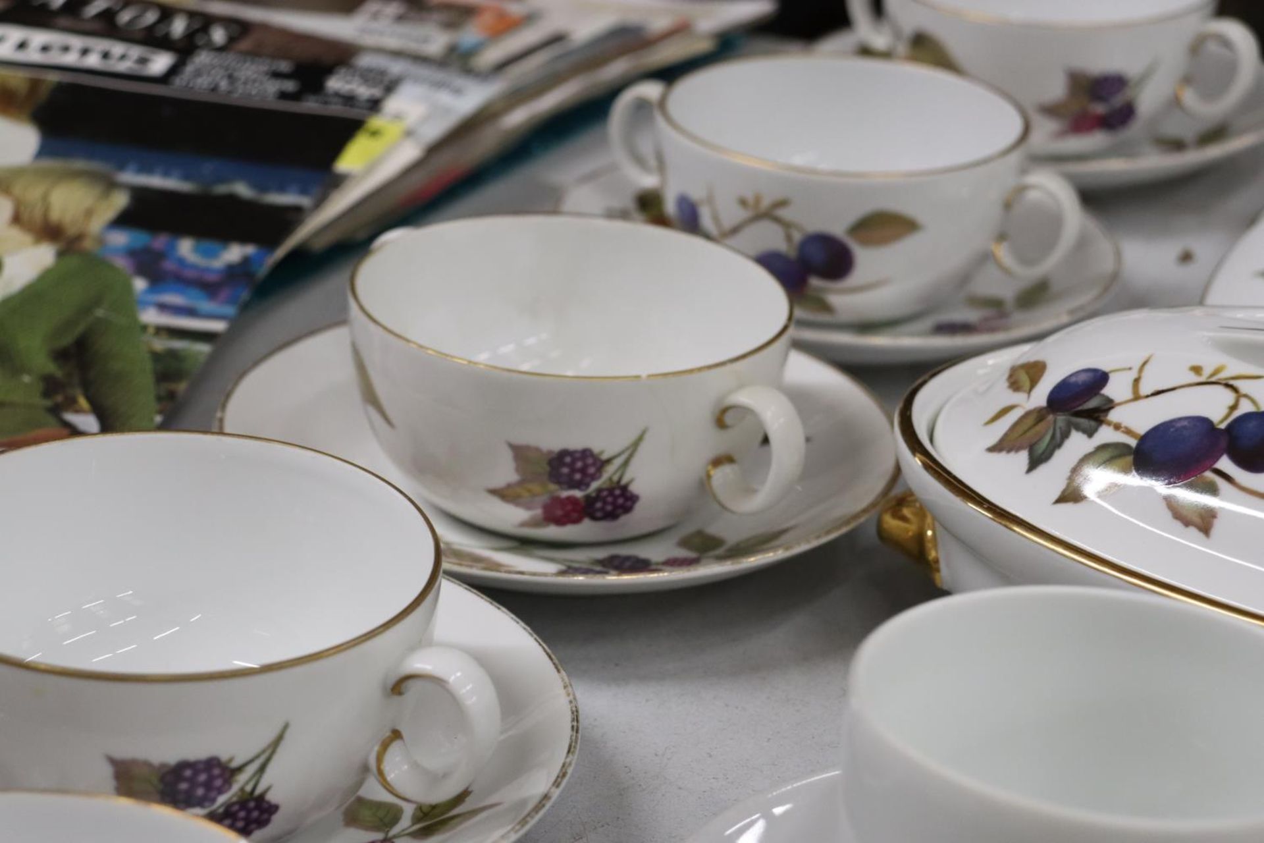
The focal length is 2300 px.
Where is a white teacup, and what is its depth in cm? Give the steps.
Location: (844, 176)
Endpoints: (609, 130), (1079, 221)
Size in pixels = √((1079 − 609)² + (221 − 130)²) = 479 px
Physical size ≈ 14.0 cm
Depth = focal length × physical size ÷ size in pixels = 2300 × 14.0 ÷ 479 = 67.2 cm
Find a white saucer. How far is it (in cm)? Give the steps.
Location: (646, 562)
Endpoints: (216, 421), (873, 507)
Size in pixels = √((873 − 216)² + (507 − 421)²) = 663 px
Physical size ≈ 16.8 cm
Depth = focal length × physical size ÷ size in pixels = 2300 × 16.8 ÷ 663 = 58.3 cm
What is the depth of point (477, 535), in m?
0.557
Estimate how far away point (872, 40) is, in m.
0.866
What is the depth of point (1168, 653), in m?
0.427
